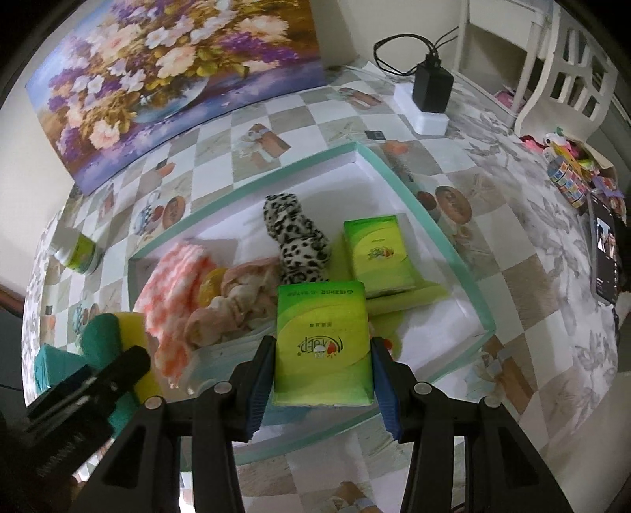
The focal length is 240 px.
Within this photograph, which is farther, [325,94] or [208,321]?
[325,94]

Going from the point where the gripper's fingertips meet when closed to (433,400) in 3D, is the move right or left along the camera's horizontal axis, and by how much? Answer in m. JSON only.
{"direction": "right", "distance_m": 0.036}

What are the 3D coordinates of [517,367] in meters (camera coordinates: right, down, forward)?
(0.187, 0.085, 0.160)

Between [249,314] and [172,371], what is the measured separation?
0.086m

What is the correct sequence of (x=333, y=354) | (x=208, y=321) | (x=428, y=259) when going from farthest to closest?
(x=428, y=259), (x=208, y=321), (x=333, y=354)

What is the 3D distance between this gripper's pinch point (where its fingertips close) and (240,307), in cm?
6.6

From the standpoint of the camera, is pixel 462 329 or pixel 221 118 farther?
pixel 221 118

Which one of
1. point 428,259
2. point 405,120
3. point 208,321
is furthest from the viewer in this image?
point 405,120

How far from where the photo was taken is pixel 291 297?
0.122 meters

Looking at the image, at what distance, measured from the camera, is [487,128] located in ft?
0.892

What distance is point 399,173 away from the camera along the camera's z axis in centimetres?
24.5

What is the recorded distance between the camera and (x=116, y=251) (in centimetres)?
26.2

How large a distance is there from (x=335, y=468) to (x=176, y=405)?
151mm

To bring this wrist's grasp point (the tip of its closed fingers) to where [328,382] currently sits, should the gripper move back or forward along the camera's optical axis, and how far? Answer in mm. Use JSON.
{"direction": "back", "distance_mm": 30}

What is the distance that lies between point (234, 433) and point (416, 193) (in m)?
0.257

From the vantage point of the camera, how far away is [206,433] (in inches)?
2.06

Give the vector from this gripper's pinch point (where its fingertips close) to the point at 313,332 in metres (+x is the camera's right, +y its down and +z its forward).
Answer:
(-0.004, -0.011, -0.018)

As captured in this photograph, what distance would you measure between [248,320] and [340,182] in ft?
0.554

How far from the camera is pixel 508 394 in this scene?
15.3 cm

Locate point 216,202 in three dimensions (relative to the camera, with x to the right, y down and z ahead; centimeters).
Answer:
(-10.4, -7.6, 22.2)

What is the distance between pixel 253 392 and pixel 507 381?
0.720 ft

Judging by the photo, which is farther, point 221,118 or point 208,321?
point 221,118

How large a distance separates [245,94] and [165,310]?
1.241ft

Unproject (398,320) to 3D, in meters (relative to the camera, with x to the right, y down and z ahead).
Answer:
(0.064, 0.034, 0.188)

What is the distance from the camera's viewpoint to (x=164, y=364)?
0.525 ft

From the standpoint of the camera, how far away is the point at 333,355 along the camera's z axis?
0.105 meters

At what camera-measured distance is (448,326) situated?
182 mm
